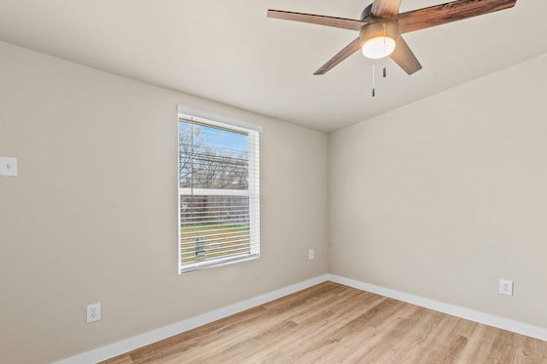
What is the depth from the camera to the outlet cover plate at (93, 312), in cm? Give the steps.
Edge pixels: (93, 303), (93, 322)
Real size parallel to the image plane ≈ 13.6 cm
Apparent size = 322 − 303 = 19 px
Focal length ≈ 270 px
Depth = focal length × real size / apparent size = 270 × 13.6 / 19 = 193.3 cm
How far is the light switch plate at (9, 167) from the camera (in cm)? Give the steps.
Edge pixels: (8, 156), (8, 176)
Real size parallel to the image plane ≈ 12.1 cm
Apparent size = 176 − 156 = 20 px
Depth = focal length × real size / apparent size = 270 × 12.1 / 20 = 163.3 cm
